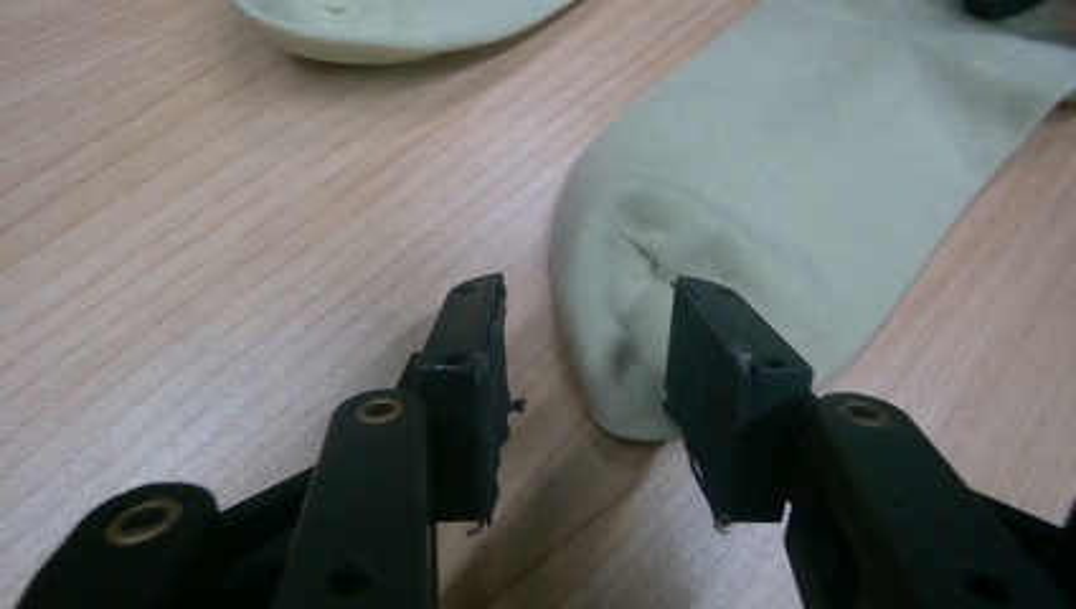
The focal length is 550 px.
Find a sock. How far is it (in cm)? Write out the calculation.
Location: (782, 178)
Opposite edges: (656, 86), (902, 290)
Size in pixels = √((902 - 656)² + (290 - 86)²) = 320 px
Actual size ≈ 7.7 cm
Depth = focal length × actual size / size in pixels = 550 × 7.7 / 320 = 13.2 cm
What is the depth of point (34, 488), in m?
0.093
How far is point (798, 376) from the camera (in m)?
0.068
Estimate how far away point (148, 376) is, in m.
0.103
